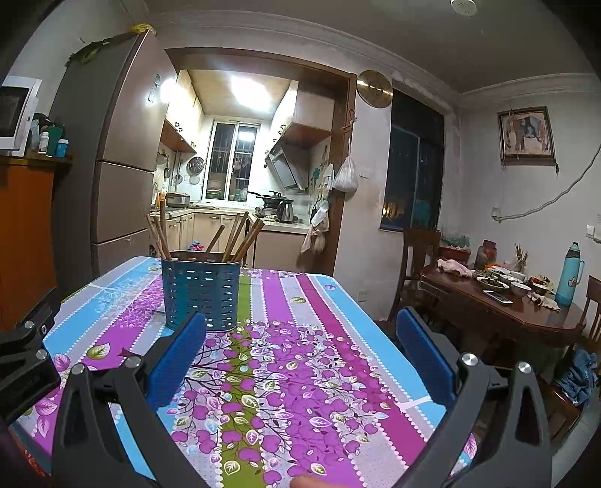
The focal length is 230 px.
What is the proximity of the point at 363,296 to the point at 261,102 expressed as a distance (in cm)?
275.2

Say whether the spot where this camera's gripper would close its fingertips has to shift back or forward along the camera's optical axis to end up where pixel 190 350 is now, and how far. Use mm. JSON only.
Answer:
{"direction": "back", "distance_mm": 37}

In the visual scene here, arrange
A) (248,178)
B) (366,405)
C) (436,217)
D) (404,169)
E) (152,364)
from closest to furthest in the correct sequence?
(152,364) → (366,405) → (404,169) → (436,217) → (248,178)

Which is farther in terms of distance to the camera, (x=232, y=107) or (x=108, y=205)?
(x=232, y=107)

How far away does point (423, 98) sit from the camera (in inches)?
68.99

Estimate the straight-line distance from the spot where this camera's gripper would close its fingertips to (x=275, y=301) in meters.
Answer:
0.488

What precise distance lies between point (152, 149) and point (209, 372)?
1.341 m

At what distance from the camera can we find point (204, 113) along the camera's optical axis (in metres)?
2.985

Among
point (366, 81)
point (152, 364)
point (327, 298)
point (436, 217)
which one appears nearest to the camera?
point (152, 364)

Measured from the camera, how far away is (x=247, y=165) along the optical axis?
360.3 cm

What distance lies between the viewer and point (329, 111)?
1778mm

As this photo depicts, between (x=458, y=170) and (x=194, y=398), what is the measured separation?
2672 mm

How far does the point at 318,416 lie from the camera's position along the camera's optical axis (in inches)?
9.74

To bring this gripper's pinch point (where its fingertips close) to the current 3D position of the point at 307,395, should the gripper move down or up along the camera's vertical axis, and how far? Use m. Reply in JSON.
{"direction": "down", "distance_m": 0.179}

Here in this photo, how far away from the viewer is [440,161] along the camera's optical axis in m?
2.013

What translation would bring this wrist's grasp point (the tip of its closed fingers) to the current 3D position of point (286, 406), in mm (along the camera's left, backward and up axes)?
(23, -132, -180)

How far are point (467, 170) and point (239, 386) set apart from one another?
102.17 inches

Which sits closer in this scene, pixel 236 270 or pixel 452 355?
pixel 452 355

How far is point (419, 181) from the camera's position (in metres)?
1.964

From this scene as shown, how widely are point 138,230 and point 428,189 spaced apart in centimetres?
247.1

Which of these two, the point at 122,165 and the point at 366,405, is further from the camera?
the point at 122,165

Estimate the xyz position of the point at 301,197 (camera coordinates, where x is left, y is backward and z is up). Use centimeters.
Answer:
(1.1, -269.1, 60.4)

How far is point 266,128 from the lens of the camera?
3453 millimetres

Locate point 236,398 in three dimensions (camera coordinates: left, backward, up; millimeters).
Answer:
(91, -258, -207)

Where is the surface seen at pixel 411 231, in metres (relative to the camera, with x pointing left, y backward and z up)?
(-0.980, -1.892, 0.147)

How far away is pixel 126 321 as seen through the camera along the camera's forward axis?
35.4 centimetres

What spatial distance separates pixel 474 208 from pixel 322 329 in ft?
7.135
